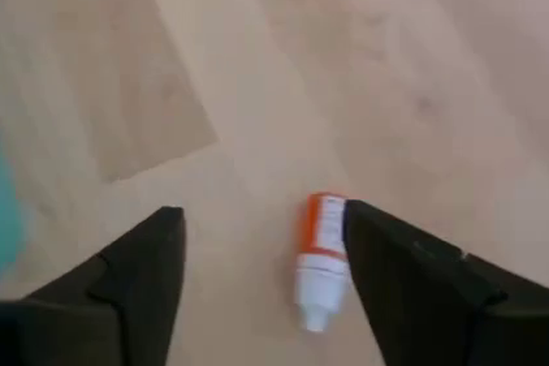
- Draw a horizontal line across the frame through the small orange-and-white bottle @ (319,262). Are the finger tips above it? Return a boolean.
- True
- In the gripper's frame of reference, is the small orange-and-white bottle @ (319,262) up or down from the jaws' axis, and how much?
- Down by 4.0 cm
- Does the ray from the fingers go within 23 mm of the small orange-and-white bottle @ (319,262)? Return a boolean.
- False
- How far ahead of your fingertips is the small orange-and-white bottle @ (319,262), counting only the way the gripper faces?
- 3.4 cm
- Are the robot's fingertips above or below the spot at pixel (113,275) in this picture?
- Above
